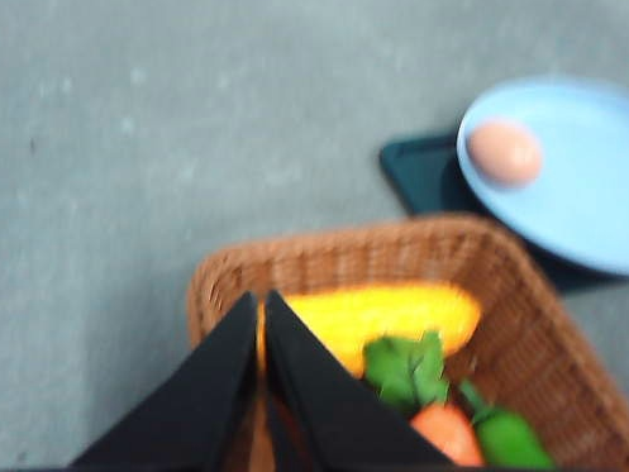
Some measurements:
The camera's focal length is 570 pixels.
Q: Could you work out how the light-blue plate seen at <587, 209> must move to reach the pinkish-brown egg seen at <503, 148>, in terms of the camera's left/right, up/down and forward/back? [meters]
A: left: 0.070 m, up: 0.048 m, back: 0.008 m
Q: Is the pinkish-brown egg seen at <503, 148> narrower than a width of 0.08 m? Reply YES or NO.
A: YES
